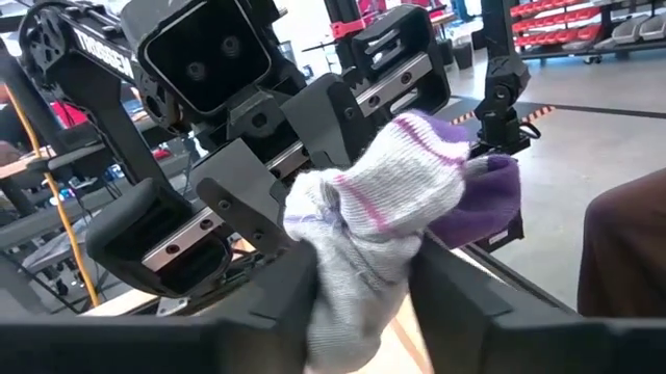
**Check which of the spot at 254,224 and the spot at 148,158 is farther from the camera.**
The spot at 148,158.

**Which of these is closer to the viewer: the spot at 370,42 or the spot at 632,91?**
The spot at 370,42.

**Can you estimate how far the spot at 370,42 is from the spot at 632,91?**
2836 millimeters.

